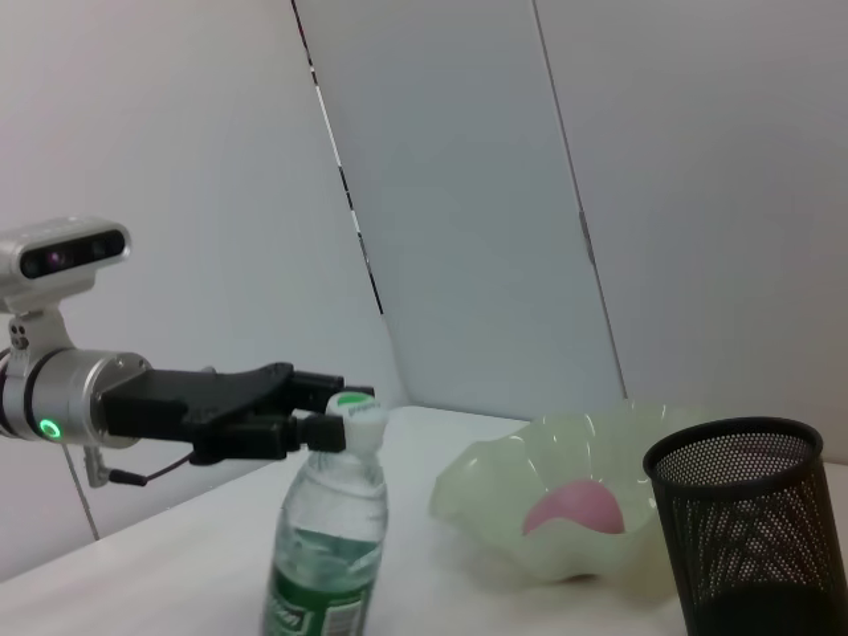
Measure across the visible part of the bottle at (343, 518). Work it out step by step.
Physical size ≈ 6.0 cm
Edges: (281, 509), (387, 525)
Size in pixels = sqrt((387 - 281)^2 + (525 - 509)^2) = 107 px
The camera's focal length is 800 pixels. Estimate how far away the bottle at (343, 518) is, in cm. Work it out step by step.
Distance = focal length * physical size / size in pixels = 800 * 6.0 / 107 = 44.9 cm
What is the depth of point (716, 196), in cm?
58.9
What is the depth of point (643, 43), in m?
0.600
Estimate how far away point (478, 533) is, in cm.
52.0
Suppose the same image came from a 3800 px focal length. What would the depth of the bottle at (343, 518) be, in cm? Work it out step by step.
Distance = focal length * physical size / size in pixels = 3800 * 6.0 / 107 = 213.1 cm
